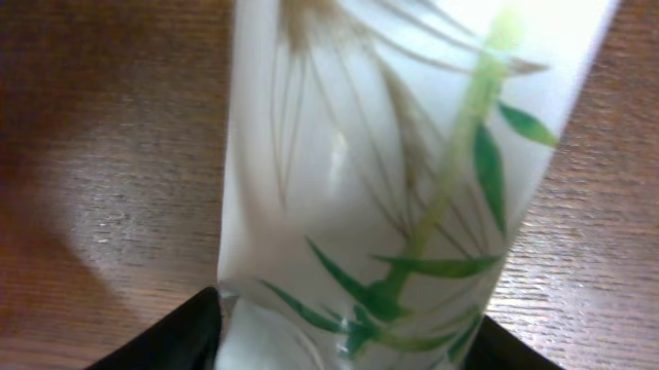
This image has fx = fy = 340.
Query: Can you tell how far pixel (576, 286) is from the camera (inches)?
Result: around 3.6 in
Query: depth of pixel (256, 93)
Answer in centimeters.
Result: around 7.6 cm
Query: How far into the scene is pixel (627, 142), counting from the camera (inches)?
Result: around 3.1 in
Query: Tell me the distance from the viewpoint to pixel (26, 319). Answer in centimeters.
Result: around 11.4 cm
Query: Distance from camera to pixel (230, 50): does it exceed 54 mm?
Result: yes
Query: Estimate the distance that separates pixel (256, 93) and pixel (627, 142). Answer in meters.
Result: around 0.087 m
